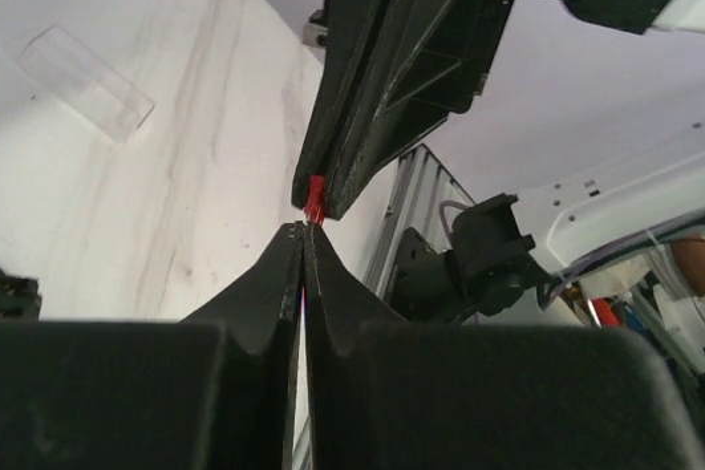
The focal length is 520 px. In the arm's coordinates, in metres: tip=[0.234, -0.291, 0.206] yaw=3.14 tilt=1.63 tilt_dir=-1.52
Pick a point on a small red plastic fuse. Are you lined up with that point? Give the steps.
Small red plastic fuse: at (313, 195)
Where the gripper would land, going straight down: (12, 409)
Offset right in the image: about 0.007 m
Offset up in the image: about 0.012 m
Image right, in the arm's axes = (cos(yaw), sin(yaw)) = (cos(3.14), sin(3.14)) = (-1.000, 0.002)
Image up, in the arm's axes = (-sin(yaw), cos(yaw)) = (-0.002, -1.000)
Move = offset right * image right + offset up * image up = 0.007 * (-1.000, 0.002) + 0.012 * (-0.002, -1.000) = (-0.007, -0.012) m
Target = tip + move = (0.234, -0.291) + (-0.007, -0.012) = (0.227, -0.303) m
Length of the move = sqrt((-0.007)^2 + (-0.012)^2) = 0.014 m
Lined up (within 0.02 m)? 0.014 < 0.02, so yes
